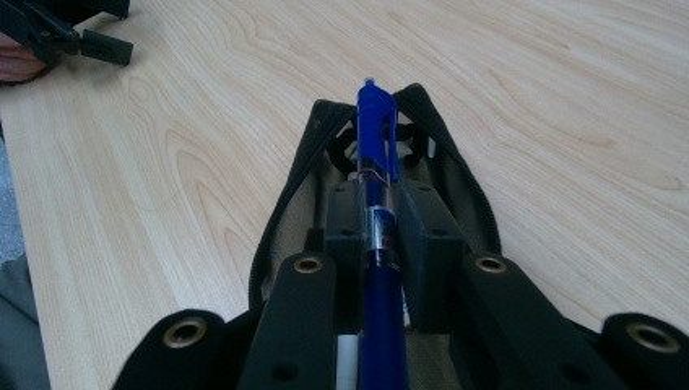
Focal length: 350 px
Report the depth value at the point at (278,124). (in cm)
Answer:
Approximately 27.5 cm.
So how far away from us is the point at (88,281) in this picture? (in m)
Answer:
Approximately 0.230 m.
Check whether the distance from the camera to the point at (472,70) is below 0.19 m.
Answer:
No.
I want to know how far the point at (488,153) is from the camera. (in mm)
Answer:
Approximately 231 mm.
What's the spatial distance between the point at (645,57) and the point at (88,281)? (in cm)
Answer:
Approximately 41.5 cm.
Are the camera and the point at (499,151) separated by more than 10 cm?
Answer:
Yes.
